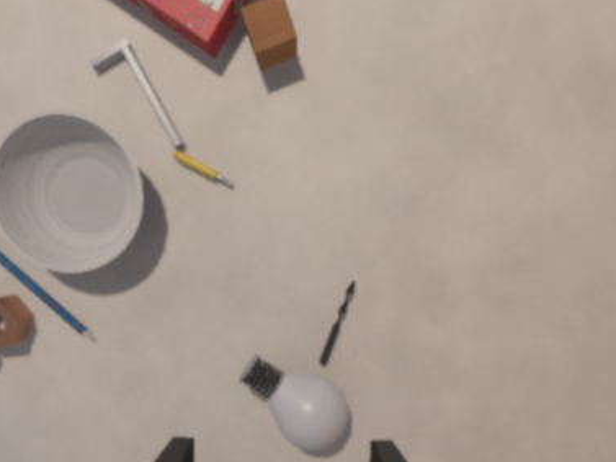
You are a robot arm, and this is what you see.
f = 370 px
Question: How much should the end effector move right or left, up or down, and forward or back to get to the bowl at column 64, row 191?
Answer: 17.1 cm to the left, 11.5 cm up, 16.4 cm forward

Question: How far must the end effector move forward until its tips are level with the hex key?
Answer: 15.8 cm

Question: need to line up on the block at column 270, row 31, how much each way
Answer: 0.9 cm to the left, 21.4 cm up

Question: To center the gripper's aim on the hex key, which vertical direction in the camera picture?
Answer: up

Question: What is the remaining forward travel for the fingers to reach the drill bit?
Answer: 15.9 cm

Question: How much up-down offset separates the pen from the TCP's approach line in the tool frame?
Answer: 4.7 cm up

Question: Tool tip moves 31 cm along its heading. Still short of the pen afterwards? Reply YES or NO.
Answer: NO

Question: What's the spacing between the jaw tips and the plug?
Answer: 21.6 cm

